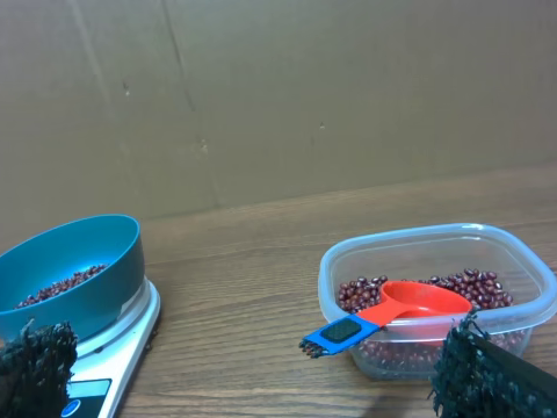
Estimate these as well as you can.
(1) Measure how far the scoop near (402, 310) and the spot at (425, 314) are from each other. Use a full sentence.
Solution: The distance separating the scoop near (402, 310) and the spot at (425, 314) is roughly 1.6 cm.
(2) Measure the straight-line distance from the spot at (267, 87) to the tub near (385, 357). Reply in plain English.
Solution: Straight-line distance, the spot at (267, 87) to the tub near (385, 357): 42.2 cm.
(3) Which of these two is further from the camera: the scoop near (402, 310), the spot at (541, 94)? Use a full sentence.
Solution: Between the scoop near (402, 310) and the spot at (541, 94), the one lying at greater depth is the spot at (541, 94).
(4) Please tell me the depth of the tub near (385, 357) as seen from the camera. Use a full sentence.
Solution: In this image, the depth of the tub near (385, 357) is roughly 27.1 cm.
